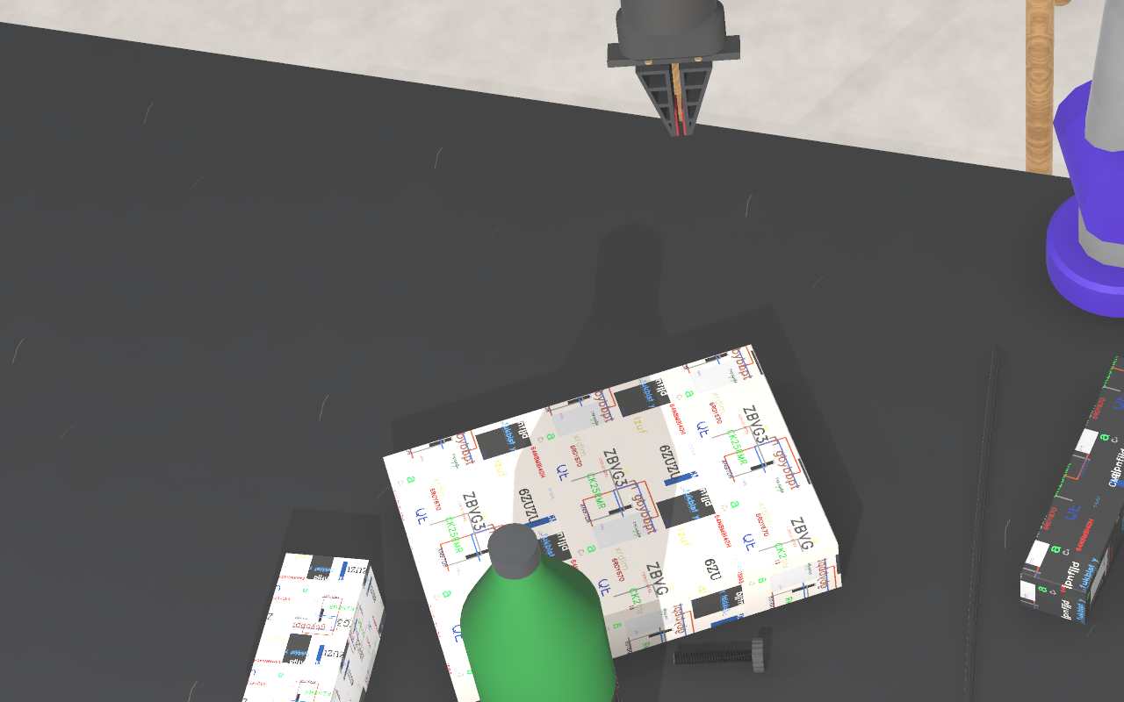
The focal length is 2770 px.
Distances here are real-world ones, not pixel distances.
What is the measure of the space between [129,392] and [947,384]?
0.633m

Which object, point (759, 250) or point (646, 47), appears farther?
point (759, 250)

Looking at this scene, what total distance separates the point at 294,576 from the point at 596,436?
9.54 inches

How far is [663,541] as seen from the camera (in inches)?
76.48

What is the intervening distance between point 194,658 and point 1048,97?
47.48 inches

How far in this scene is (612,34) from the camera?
3.285m

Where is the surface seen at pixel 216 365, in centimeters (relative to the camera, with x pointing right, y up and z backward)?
(-27.1, -1.1, -217.1)

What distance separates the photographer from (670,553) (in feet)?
6.351

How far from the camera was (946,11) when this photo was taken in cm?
323.7

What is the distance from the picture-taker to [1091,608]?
6.318ft

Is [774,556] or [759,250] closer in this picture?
[774,556]

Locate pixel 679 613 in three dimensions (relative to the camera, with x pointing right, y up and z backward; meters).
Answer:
(0.082, -0.184, -1.934)

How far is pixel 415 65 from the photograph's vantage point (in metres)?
3.295

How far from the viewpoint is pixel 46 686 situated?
6.564 feet

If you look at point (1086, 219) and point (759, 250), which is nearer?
point (1086, 219)

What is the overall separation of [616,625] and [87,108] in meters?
0.746

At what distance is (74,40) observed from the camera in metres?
2.427

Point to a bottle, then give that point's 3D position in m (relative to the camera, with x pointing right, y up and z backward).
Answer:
(536,627), at (-0.016, -0.166, -1.664)
